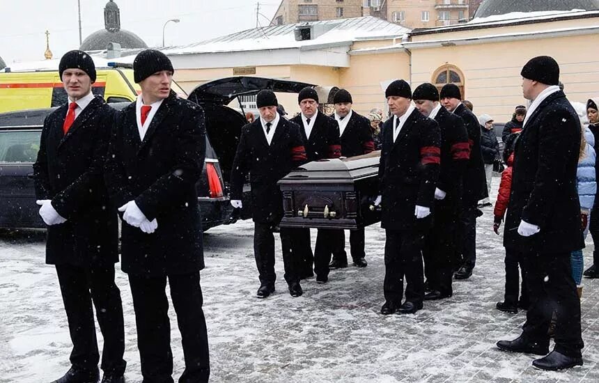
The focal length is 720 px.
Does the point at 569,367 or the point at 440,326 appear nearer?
the point at 569,367

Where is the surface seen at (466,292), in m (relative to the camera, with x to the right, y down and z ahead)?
(1.46, 0.89, 6.29)

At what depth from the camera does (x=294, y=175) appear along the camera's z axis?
6.13m

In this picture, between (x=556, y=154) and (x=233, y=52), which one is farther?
(x=233, y=52)

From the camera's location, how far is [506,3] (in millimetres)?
29438

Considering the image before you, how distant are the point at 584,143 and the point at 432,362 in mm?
1956

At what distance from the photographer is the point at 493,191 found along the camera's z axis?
15.0 m

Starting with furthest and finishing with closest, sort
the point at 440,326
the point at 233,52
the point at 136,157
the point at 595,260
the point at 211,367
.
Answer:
the point at 233,52 → the point at 595,260 → the point at 440,326 → the point at 211,367 → the point at 136,157

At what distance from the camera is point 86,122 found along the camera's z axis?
4062mm

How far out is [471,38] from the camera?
24.8m

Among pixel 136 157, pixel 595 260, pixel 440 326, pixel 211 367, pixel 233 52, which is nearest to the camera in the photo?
pixel 136 157

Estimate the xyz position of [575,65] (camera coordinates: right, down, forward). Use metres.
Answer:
(8.86, -4.03, 23.02)

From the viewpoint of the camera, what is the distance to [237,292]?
6.42 meters

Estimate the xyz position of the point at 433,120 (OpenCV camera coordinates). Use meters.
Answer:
(1.04, -0.55, 5.59)

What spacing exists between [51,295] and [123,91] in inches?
262

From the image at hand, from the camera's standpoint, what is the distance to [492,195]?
46.8 ft

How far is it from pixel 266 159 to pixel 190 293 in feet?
8.53

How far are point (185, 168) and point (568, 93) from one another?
859 inches

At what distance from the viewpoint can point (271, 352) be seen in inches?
185

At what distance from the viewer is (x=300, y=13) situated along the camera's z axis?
6869cm

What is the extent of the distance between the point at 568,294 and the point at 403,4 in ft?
218

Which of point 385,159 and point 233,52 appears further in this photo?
point 233,52

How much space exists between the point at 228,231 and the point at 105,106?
5.86 metres
